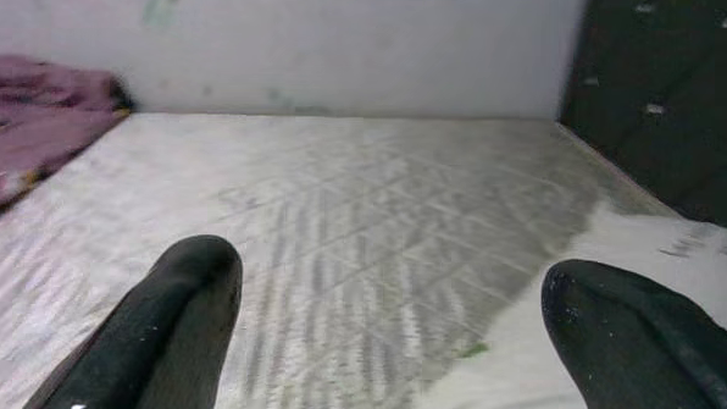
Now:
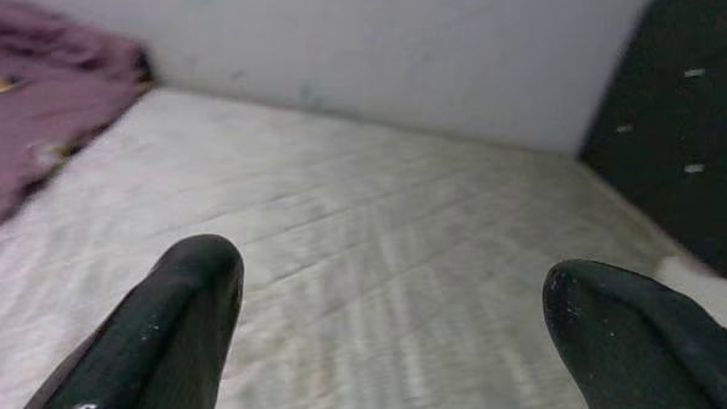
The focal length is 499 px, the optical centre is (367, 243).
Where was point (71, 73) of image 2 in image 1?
[53, 111]
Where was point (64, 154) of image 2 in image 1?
[33, 180]
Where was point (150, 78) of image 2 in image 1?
[128, 105]
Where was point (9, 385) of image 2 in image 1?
out of view
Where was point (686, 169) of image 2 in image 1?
[645, 111]
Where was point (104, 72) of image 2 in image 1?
[82, 106]
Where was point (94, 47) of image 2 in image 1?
[72, 84]
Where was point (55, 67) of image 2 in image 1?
[42, 108]
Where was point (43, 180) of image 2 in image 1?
[7, 204]
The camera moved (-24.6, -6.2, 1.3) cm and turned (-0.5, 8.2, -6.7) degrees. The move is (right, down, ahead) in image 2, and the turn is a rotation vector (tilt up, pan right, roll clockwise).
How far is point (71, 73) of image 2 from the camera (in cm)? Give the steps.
Match in image 1: (53, 111)
Lens distortion: small
With the camera's turn undone = (53, 111) rotated by (0.5, -8.2, 6.7) degrees = (-38, 48)
Disparity in x = -38 - 71 = -109 px
Pixels from centre = -38 - 367 = -405 px
Depth = (focal length * move right - pixels from centre * move ahead) / disparity = (499 * (-24.6) - (-405) * 1.3) / (-109) = (-12275.4 - (-526.5)) / (-109) = -11748.9 / (-109) = 107.8 cm
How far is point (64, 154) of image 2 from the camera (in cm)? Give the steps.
Match in image 1: (33, 180)
Lens distortion: small
With the camera's turn undone = (33, 180) rotated by (0.5, -8.2, 6.7) degrees = (-71, 120)
Disparity in x = -71 - 64 = -135 px
Pixels from centre = -71 - 367 = -438 px
Depth = (focal length * move right - pixels from centre * move ahead) / disparity = (499 * (-24.6) - (-438) * 1.3) / (-135) = (-12275.4 - (-569.4)) / (-135) = -11706 / (-135) = 86.7 cm
